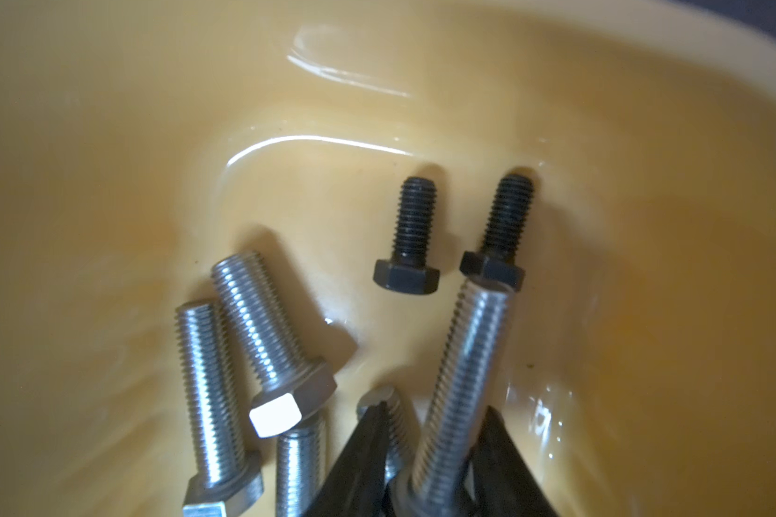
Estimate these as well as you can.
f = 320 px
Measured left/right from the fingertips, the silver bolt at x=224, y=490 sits 2.6 in to the left.
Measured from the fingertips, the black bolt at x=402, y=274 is 1.6 in away.
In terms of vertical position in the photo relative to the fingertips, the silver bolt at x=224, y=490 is further down.
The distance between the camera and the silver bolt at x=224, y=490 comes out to 4.0 in.
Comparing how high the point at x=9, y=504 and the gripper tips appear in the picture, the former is lower.
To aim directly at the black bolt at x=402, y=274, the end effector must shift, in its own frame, up.
